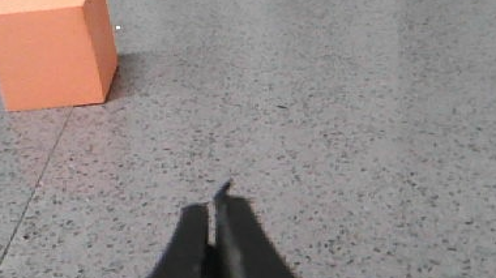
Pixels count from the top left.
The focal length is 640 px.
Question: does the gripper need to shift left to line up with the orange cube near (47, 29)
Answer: Yep.

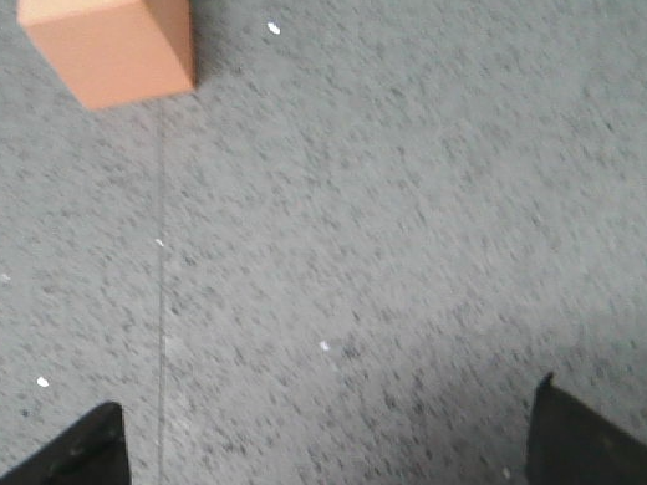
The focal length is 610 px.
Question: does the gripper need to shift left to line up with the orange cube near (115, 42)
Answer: Yep.

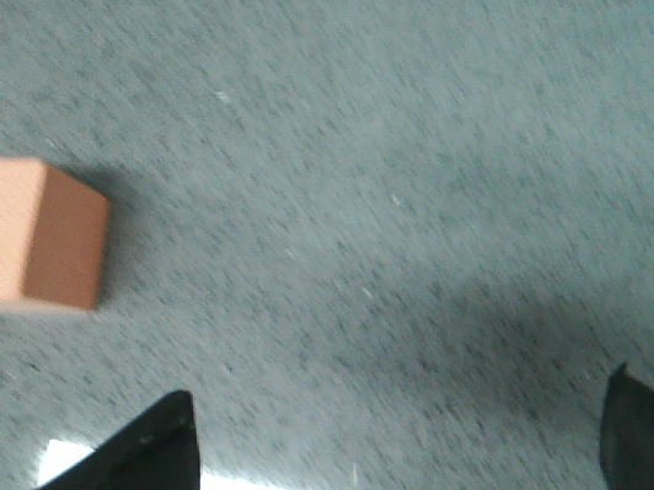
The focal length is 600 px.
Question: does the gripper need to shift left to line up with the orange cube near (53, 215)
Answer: Yep.

